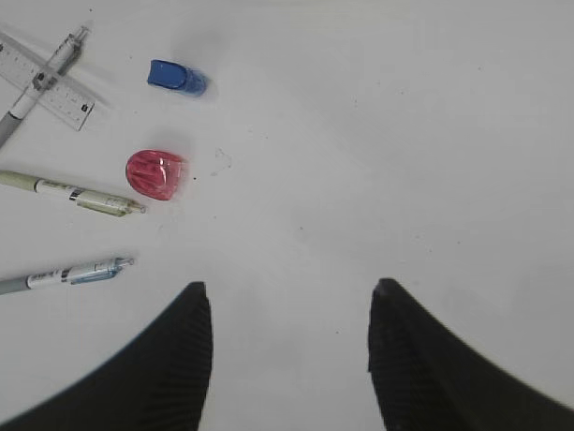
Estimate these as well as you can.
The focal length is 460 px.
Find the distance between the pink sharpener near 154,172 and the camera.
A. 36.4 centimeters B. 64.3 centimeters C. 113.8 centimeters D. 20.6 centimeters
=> A
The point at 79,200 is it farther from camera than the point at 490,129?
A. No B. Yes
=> B
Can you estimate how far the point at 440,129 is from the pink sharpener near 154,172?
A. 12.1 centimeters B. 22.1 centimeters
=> B
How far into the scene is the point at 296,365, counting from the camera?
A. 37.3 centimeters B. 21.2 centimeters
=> A
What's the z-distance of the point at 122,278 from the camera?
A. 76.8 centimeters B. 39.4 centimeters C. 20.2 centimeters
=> B
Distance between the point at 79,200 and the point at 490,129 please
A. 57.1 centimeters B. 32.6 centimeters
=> B
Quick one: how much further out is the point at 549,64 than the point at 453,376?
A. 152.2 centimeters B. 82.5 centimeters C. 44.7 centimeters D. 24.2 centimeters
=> D
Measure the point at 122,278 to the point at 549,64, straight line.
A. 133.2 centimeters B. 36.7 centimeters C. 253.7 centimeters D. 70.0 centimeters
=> B
